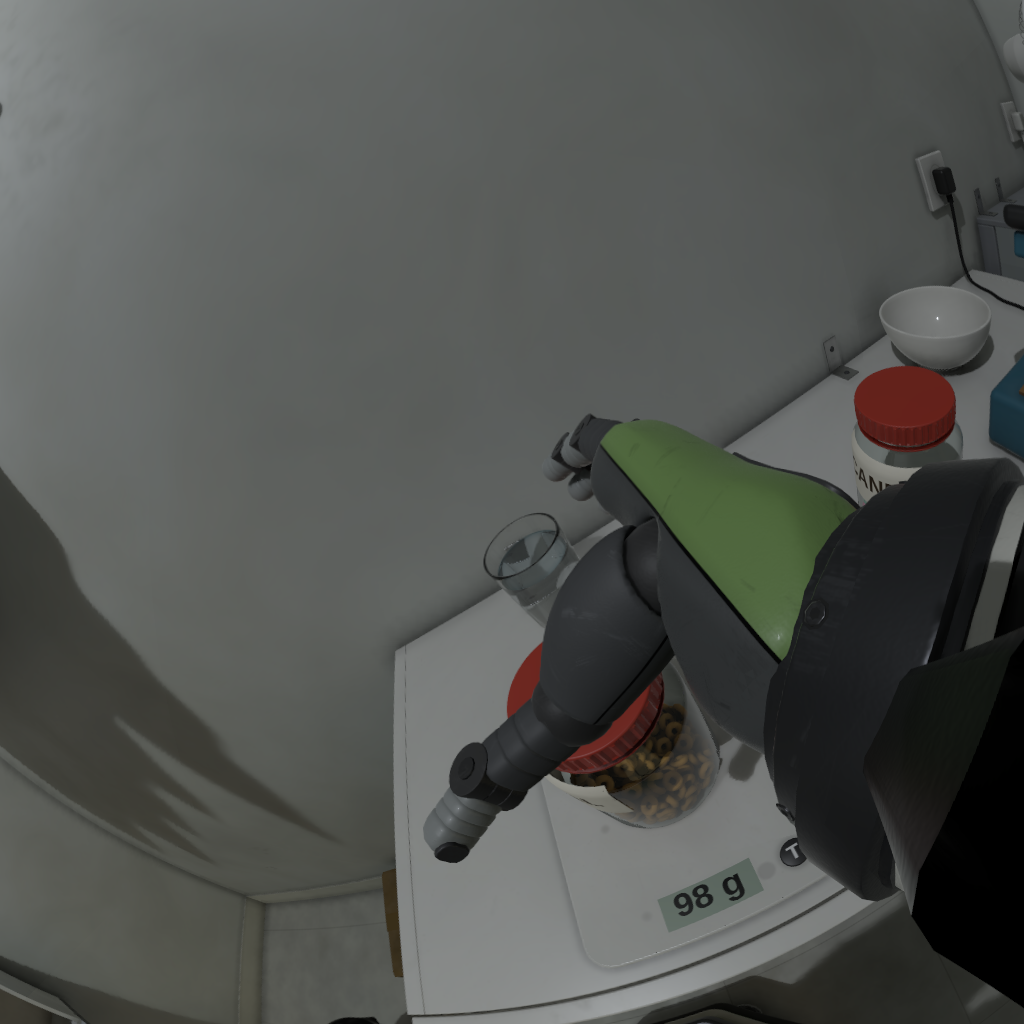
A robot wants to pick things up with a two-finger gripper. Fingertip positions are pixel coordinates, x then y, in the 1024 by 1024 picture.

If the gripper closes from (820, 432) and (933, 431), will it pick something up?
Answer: No

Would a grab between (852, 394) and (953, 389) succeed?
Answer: No

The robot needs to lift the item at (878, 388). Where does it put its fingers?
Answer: [[850, 432], [963, 430]]

